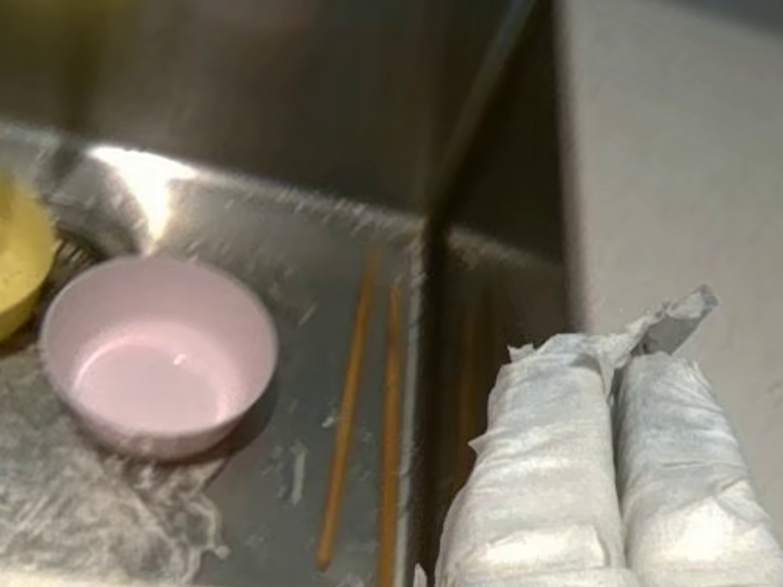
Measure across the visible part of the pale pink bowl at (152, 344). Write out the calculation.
Physical size ≈ 11.9 cm
Edges: (82, 274), (233, 424)
Apparent size = √((233 − 82)² + (424 − 274)²) = 213 px
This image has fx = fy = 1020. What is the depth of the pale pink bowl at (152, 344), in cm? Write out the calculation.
Distance from the camera = focal length × physical size ÷ apparent size = 1020 × 11.9 ÷ 213 = 57.0 cm
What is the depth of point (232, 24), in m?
0.591
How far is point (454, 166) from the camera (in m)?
0.665
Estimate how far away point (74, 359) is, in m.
0.579
